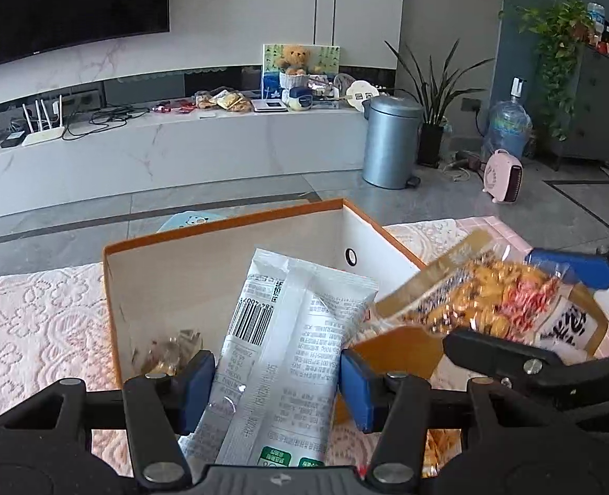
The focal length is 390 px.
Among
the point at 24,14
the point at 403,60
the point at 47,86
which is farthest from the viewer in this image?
the point at 403,60

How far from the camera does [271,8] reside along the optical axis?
5.093 feet

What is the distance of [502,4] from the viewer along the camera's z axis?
1847 mm

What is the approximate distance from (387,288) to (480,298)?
0.891 ft

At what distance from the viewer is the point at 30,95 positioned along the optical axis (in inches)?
53.63

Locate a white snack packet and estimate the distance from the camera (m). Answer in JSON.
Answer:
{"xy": [289, 336], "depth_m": 0.143}

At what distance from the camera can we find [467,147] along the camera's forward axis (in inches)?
90.81

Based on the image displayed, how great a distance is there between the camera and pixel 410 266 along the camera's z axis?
1.259 ft

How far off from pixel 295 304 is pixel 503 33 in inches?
100.91

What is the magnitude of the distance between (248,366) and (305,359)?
0.02m

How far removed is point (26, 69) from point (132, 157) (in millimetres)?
702

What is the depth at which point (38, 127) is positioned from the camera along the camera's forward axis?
4.589ft

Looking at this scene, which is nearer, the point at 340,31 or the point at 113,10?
the point at 113,10

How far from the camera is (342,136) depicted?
5.759 feet

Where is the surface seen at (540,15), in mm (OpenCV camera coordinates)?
(1517, -1477, 1817)

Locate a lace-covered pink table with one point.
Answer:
(1, 320)

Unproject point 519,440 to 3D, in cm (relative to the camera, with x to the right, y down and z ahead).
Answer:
(4.3, 3.7, 6.2)

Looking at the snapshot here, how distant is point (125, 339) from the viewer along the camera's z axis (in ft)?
1.09

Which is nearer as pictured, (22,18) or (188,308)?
(188,308)

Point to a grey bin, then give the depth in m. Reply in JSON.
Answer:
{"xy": [391, 141], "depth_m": 1.624}

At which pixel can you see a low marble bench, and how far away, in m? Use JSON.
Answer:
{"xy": [122, 152], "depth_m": 1.459}

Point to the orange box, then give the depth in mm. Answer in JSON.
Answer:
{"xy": [226, 235], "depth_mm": 421}
